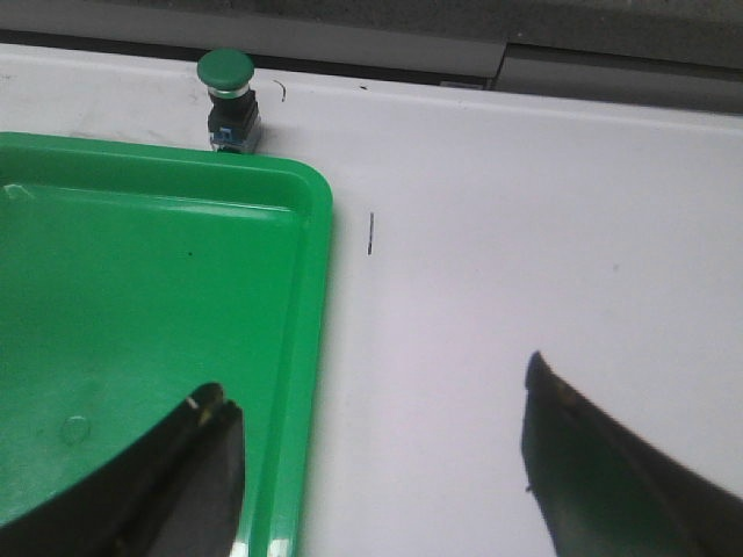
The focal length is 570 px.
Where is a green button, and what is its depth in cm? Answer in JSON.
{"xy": [225, 69], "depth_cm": 38.6}
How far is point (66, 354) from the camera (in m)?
0.346
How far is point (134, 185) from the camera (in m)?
0.409
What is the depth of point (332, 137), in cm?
46.7
